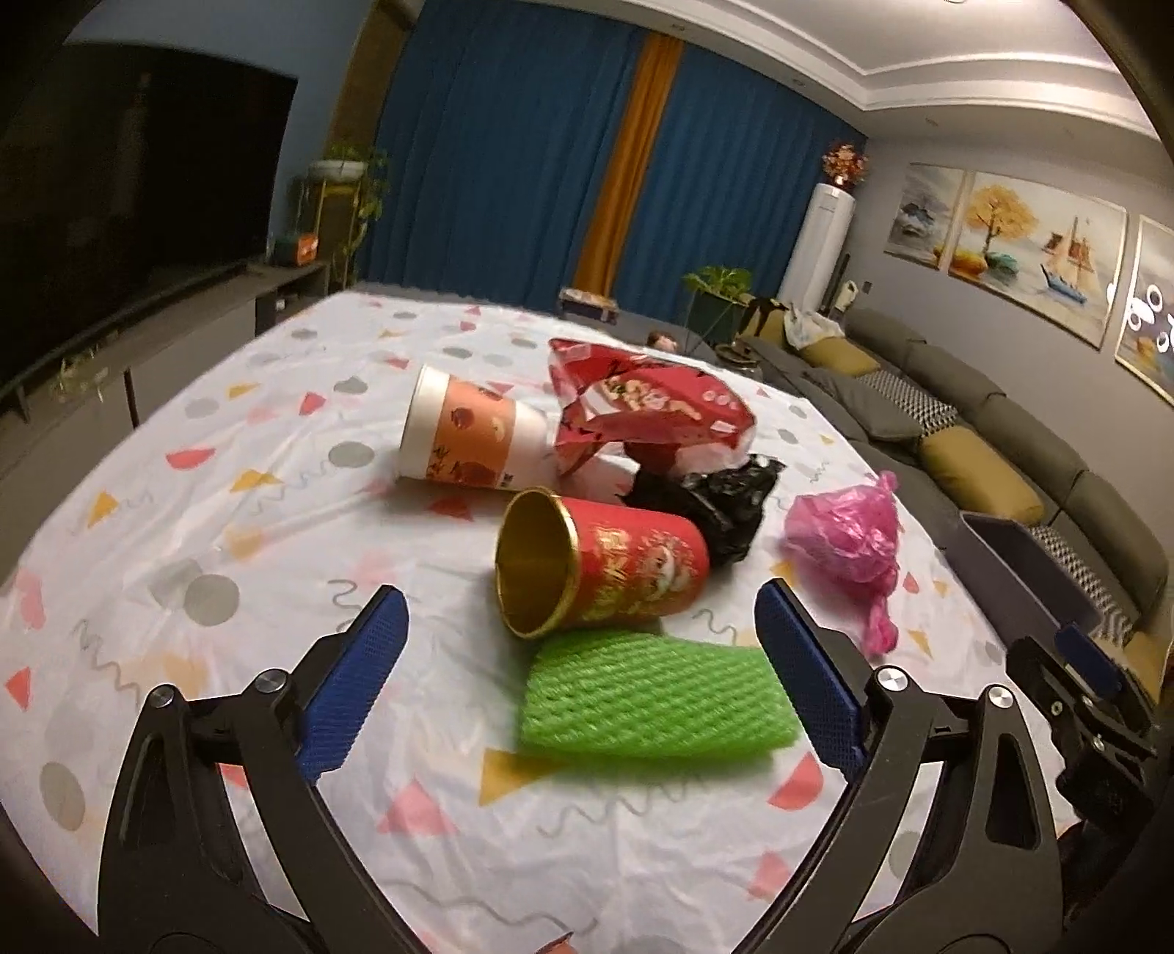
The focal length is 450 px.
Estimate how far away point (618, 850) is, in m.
0.119
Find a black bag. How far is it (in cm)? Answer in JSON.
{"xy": [705, 500], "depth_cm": 23.7}
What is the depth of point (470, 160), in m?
2.510
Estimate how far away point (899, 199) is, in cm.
217.9
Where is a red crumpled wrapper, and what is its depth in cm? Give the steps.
Pixel: (646, 404)
Edge pixels: (561, 406), (747, 405)
Size in pixels = sqrt((747 - 561)^2 + (406 - 405)^2) = 186 px
True size: about 11.2 cm
Distance = focal length * true size / size in pixels = 450 * 11.2 / 186 = 27.1 cm
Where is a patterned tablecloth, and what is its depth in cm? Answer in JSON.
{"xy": [221, 470], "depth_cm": 21.3}
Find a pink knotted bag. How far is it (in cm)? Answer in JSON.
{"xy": [852, 536], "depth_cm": 26.3}
